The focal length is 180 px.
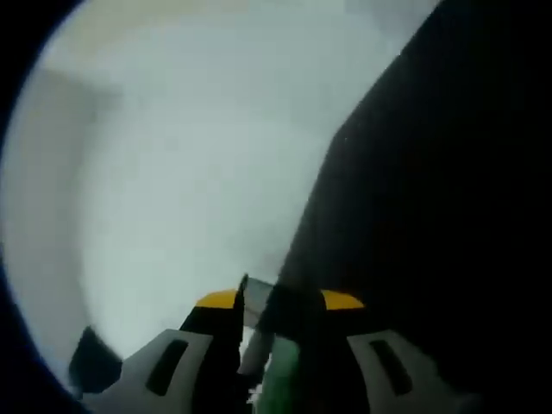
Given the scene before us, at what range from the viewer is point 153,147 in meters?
0.68

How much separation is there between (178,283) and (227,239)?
352mm

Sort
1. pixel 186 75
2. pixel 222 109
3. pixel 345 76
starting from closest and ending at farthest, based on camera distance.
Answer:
pixel 345 76 → pixel 186 75 → pixel 222 109

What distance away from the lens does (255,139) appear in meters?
0.67

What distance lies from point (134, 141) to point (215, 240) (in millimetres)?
673

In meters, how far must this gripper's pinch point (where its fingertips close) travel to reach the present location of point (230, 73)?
0.56

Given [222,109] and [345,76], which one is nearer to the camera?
[345,76]

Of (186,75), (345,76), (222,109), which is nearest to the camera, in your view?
(345,76)

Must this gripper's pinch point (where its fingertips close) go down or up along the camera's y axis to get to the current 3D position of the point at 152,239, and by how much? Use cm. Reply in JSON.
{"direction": "down", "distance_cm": 9.2}

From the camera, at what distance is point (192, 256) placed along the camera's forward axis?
2.299ft

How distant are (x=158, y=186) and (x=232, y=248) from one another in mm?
437

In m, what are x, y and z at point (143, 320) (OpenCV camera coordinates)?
(-0.825, 0.693, 0.728)

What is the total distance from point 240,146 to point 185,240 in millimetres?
450

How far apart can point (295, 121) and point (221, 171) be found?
33.9 cm

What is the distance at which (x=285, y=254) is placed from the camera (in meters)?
0.70

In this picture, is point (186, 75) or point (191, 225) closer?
point (186, 75)

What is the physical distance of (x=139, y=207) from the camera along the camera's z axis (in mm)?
690

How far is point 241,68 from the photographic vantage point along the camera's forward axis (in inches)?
15.42

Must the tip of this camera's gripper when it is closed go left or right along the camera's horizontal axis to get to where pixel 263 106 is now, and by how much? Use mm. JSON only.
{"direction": "left", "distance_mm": 61}

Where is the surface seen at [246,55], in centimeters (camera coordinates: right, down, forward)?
(-8.1, -39.0, 34.1)

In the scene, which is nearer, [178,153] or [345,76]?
[345,76]

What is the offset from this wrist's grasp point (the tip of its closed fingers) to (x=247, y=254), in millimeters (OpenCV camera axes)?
(-129, 127, 571)

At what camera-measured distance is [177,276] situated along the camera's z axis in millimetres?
707

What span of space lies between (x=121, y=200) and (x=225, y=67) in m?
0.81

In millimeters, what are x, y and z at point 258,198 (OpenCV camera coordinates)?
(-73, -34, 685)

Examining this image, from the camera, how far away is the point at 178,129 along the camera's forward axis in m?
0.67

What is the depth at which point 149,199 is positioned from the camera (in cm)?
68.8
